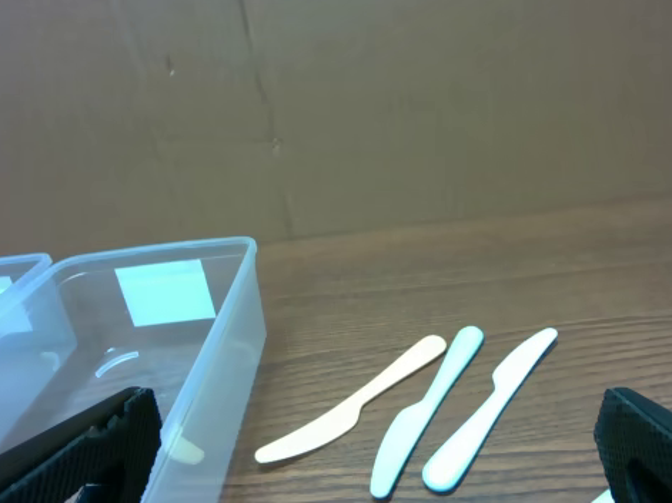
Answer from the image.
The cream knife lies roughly 26.7 centimeters from the fingertips.
